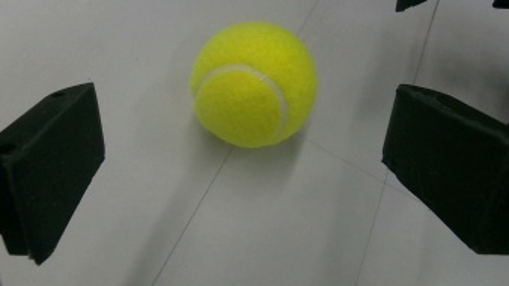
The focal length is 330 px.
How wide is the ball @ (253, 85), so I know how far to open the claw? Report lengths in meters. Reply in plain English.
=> Close to 0.06 m.
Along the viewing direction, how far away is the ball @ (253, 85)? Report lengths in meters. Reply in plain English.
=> Estimated at 0.15 m.
